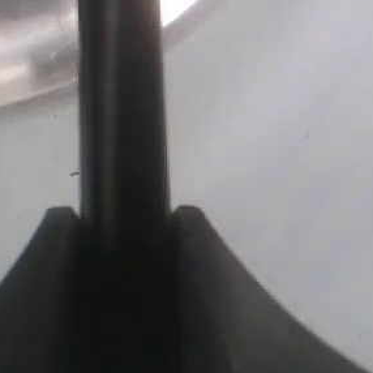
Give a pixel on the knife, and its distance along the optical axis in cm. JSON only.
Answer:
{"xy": [119, 29], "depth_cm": 10.9}

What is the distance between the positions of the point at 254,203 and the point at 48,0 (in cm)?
10.9

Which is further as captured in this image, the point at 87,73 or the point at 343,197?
the point at 343,197

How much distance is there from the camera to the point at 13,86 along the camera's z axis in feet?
0.692

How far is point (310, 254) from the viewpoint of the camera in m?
0.266

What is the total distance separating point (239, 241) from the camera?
255mm

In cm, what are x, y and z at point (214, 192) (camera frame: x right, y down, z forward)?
(1.0, 0.2, 24.7)

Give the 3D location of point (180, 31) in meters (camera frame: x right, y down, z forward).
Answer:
(-0.002, -0.055, 0.225)

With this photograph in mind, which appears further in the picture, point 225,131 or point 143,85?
point 225,131

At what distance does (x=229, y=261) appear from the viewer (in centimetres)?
9.9

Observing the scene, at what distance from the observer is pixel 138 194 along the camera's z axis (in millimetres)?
109

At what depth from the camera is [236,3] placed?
22.8 centimetres

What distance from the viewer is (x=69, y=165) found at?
0.227m

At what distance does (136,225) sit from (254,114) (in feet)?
0.468

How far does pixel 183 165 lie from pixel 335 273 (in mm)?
80

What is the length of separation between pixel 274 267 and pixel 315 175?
0.129 feet

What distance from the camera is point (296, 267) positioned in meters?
0.266

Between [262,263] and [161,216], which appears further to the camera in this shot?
[262,263]
